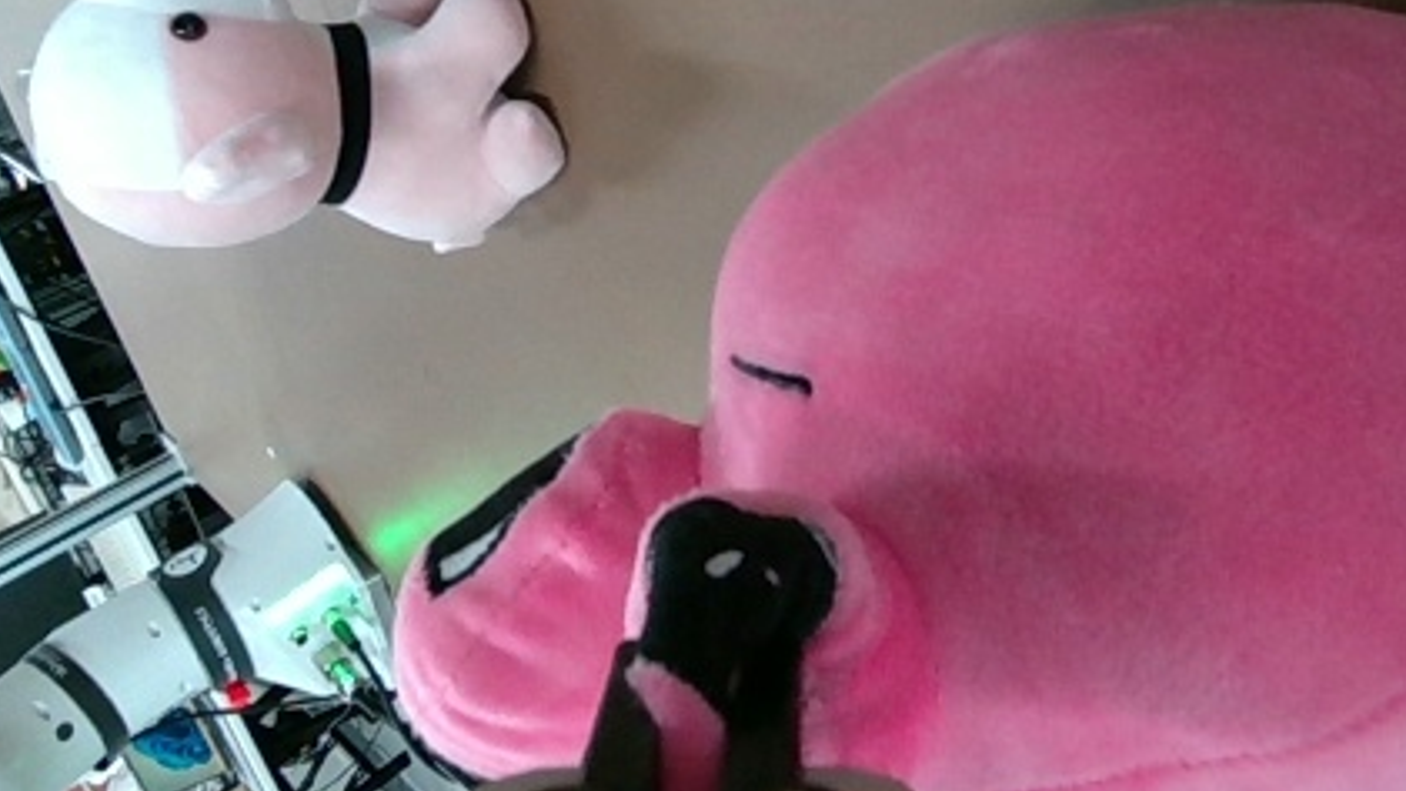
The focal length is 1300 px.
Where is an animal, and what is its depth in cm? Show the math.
Pixel: (268, 101)
Endpoints: (28, 95), (532, 95)
Apparent span = 532 - 28 = 504 px
Actual span ≈ 18.5 cm
Depth = focal length × actual span / apparent span = 1300 × 18.5 / 504 = 47.7 cm
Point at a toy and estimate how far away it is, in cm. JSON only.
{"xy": [1287, 435], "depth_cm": 17.1}
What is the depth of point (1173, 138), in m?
0.196
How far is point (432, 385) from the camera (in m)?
0.804
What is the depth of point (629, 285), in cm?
55.2
